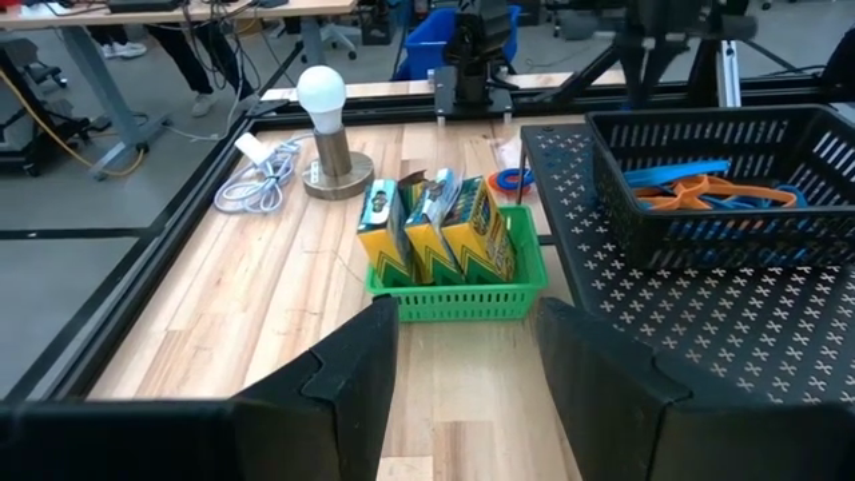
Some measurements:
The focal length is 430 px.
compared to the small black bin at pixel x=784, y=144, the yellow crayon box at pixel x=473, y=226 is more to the left in this shot.
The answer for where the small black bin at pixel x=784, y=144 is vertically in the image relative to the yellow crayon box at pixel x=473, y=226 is up.
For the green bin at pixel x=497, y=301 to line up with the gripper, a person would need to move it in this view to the left.
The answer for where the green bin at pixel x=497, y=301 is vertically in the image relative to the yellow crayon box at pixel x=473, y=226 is down.
